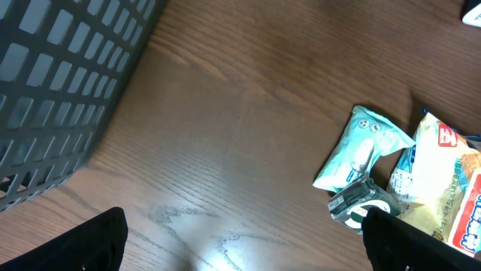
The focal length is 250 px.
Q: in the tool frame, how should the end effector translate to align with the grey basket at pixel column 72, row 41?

14 centimetres to the left, then 5 centimetres up

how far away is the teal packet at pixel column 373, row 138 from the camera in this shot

31 centimetres

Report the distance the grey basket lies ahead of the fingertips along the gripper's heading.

14 centimetres

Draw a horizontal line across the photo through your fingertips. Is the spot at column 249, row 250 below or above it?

below

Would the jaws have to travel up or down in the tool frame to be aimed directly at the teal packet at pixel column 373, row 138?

down

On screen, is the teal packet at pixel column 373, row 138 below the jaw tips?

no

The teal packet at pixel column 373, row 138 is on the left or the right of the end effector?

right

